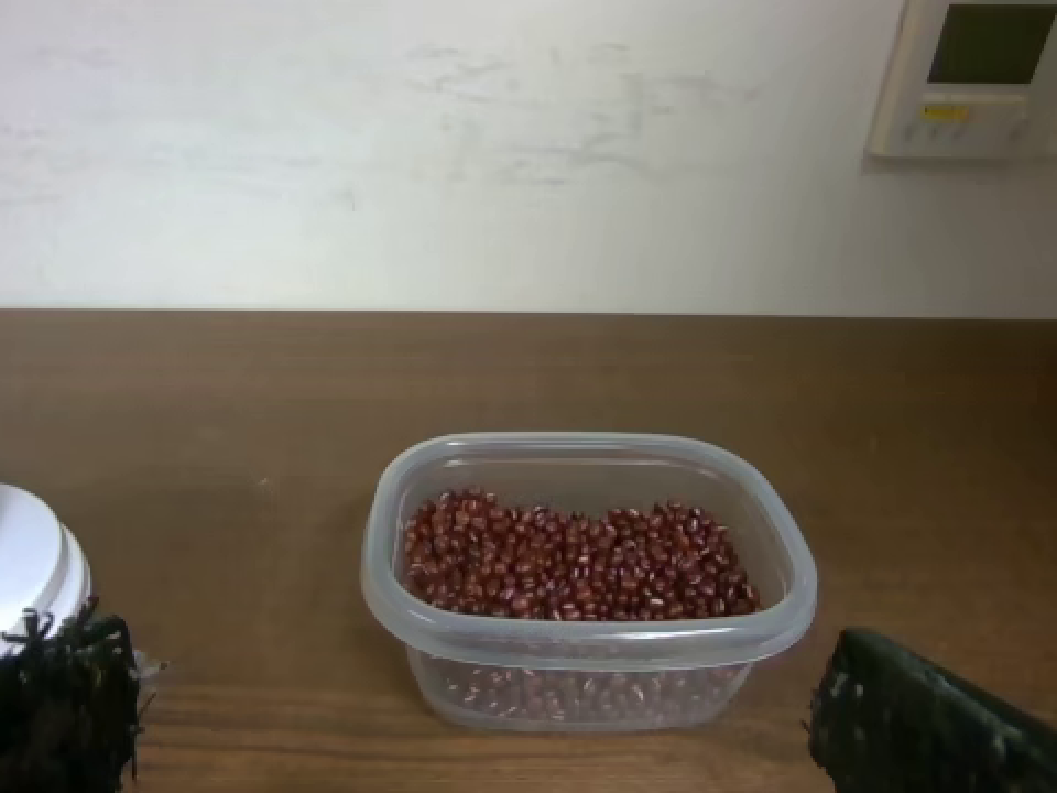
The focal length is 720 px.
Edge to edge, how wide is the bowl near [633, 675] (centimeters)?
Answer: Approx. 15.6 centimeters
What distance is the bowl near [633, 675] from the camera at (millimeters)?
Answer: Approx. 244 millimeters
